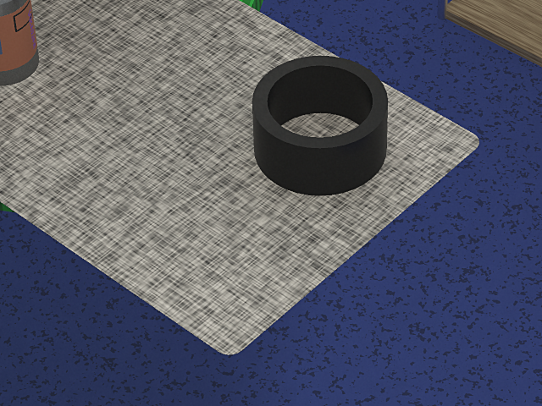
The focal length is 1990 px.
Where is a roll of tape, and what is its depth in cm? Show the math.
Position in the image: (320, 95)
Opposite edges: (253, 126), (387, 126)
Apparent size = 387 - 253 = 134 px
Actual size ≈ 9.6 cm
Distance = focal length * actual size / apparent size = 1990 * 9.6 / 134 = 142.6 cm
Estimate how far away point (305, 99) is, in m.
1.480
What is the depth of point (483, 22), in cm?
296.8
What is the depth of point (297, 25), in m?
2.997
